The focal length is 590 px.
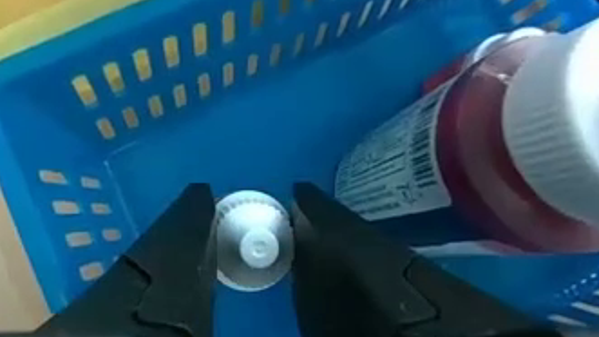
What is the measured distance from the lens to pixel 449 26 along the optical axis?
18.1cm

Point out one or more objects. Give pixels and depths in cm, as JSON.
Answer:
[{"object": "blue basket", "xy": [172, 102], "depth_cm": 15.0}, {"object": "tiny white-capped vial", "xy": [254, 241], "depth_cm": 9.7}]

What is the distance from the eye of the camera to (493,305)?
0.069 meters

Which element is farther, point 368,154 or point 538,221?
point 368,154

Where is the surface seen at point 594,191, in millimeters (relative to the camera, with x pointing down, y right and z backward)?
(2, 35, -78)

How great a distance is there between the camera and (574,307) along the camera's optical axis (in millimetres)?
167

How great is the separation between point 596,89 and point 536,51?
0.53 inches

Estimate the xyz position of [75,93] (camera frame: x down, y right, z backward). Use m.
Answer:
(-0.016, -0.048, -0.119)

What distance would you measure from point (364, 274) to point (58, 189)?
70 mm

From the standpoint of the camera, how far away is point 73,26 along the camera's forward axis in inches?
4.07

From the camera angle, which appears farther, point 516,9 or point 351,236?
point 516,9

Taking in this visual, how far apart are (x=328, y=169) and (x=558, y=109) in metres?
0.096

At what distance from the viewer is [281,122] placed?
0.169 metres

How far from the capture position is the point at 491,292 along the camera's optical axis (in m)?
0.171

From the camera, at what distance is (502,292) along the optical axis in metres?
0.171

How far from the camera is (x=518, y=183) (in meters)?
0.089

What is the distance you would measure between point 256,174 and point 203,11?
0.061 m
